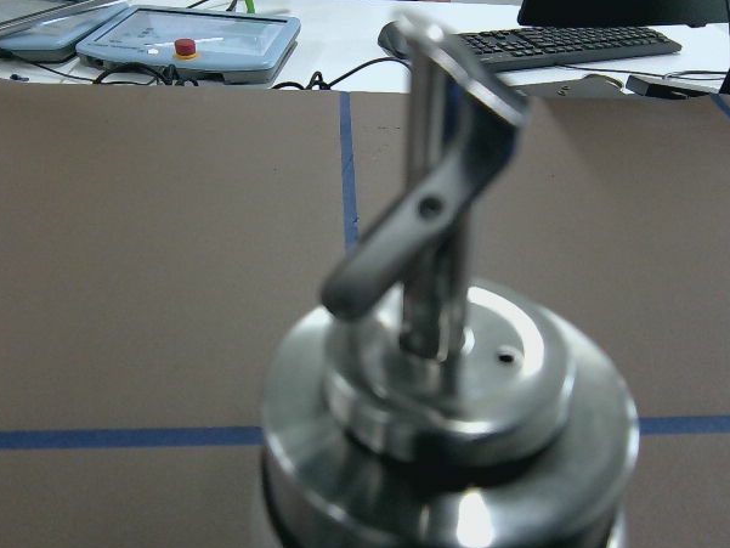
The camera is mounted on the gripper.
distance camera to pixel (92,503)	24 centimeters
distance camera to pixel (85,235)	38 centimeters
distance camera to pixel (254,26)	92 centimeters
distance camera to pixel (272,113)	53 centimeters
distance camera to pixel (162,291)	35 centimeters
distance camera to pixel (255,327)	33 centimeters
